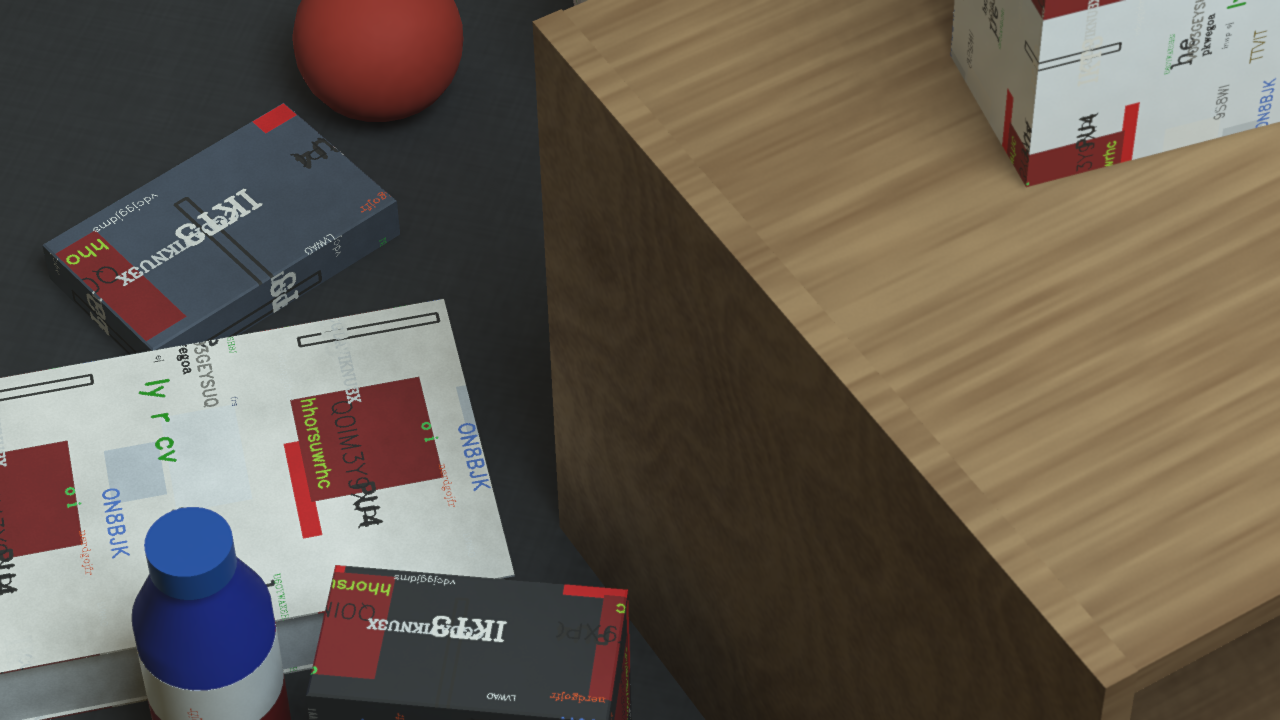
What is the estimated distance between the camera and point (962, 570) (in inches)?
38.35

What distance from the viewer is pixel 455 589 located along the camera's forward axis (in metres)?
1.17

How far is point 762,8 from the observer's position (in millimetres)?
1102

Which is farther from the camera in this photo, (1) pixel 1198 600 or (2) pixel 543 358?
(2) pixel 543 358

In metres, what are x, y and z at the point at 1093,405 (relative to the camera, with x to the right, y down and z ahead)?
(0.134, 0.013, 0.988)

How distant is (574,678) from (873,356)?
0.651 ft

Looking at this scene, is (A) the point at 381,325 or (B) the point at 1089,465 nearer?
(B) the point at 1089,465

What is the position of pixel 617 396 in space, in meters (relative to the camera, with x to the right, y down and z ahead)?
(-0.008, 0.013, 1.178)

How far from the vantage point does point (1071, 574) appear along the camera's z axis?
3.107 feet

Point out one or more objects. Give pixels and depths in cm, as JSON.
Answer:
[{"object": "bottle", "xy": [206, 626], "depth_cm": 114.2}]

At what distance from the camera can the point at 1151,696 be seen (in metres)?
1.23

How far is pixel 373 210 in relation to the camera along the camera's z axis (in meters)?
1.38

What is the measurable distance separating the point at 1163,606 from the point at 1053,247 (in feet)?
0.46

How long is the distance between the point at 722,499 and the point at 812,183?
0.431 ft

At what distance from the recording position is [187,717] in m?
1.17

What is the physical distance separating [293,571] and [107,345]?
6.76 inches

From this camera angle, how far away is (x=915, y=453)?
97.6 centimetres

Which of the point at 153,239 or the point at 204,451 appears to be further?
the point at 153,239
